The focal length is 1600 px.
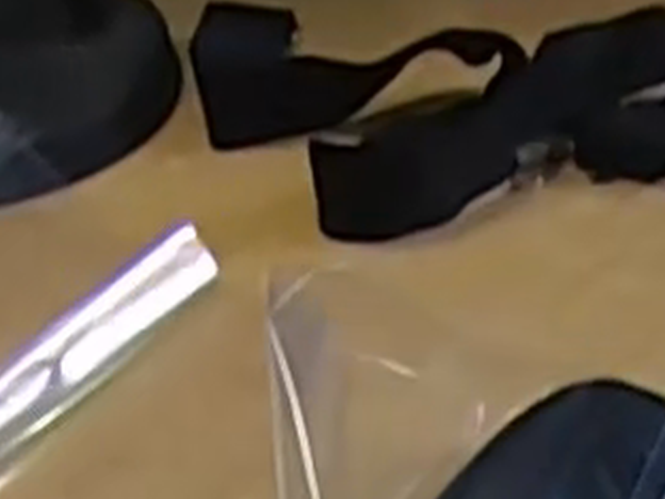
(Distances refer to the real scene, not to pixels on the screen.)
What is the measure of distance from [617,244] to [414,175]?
8.6 cm

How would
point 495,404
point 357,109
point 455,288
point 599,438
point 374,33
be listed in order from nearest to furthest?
point 599,438
point 495,404
point 455,288
point 357,109
point 374,33

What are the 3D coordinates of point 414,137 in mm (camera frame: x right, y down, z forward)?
(33, -45, 637)

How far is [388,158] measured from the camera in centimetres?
62.9

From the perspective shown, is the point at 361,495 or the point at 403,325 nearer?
the point at 361,495

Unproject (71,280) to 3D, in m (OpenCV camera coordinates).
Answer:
(-0.095, 0.011, 0.592)

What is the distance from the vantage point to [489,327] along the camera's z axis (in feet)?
1.803

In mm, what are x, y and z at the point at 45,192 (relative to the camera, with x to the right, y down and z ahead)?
(-111, -22, 631)

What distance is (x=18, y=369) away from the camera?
1.802 ft

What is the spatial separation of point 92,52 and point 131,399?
0.673ft

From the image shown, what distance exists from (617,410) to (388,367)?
96 millimetres

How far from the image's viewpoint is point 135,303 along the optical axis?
57.0 centimetres

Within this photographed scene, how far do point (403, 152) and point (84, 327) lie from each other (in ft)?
0.488

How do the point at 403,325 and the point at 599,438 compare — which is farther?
the point at 403,325

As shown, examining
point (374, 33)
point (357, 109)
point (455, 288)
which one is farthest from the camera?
point (374, 33)

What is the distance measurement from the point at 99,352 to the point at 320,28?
241mm

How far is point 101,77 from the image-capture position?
0.678 meters

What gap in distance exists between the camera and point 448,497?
1.455 feet

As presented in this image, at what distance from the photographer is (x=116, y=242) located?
0.609 meters

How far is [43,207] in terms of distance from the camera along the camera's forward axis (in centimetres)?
62.0

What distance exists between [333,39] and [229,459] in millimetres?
272

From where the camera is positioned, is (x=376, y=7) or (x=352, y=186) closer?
(x=352, y=186)

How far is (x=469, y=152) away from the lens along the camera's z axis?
2.072ft
